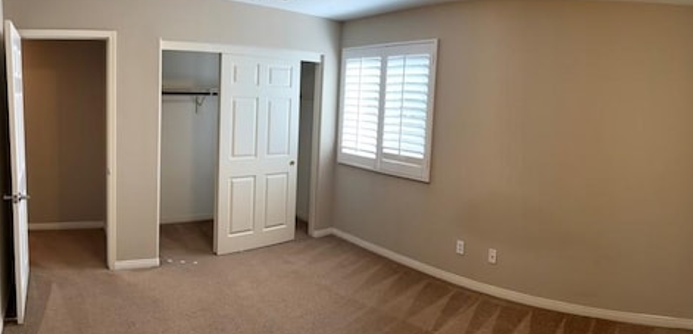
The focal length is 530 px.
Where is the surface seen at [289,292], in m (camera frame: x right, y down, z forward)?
(-0.44, 0.95, 4.03)

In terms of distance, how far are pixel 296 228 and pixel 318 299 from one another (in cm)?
196

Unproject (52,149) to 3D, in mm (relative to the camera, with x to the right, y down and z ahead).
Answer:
(-3034, -183, 5464)

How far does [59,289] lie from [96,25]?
2011 millimetres

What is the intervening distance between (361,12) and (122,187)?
2.55 metres

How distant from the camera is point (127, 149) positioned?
434 cm

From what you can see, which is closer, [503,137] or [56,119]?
[503,137]

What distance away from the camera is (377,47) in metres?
4.86

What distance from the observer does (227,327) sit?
3408 mm

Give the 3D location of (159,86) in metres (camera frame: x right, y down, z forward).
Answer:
(-1.54, -0.67, 4.36)

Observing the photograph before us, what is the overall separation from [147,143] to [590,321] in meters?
3.65

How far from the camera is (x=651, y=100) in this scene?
352cm

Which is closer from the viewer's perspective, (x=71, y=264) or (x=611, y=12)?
(x=611, y=12)

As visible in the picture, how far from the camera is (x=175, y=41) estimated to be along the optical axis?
4.36 m

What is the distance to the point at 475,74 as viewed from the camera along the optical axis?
407cm

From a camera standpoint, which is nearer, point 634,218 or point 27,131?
point 634,218

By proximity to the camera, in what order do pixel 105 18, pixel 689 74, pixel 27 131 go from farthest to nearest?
pixel 27 131, pixel 105 18, pixel 689 74

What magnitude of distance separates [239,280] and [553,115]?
8.90 feet

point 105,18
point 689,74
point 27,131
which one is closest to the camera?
point 689,74

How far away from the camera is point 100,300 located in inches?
148

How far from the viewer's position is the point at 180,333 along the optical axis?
130 inches

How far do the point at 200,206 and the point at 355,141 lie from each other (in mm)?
2107

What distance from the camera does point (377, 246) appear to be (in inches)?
199
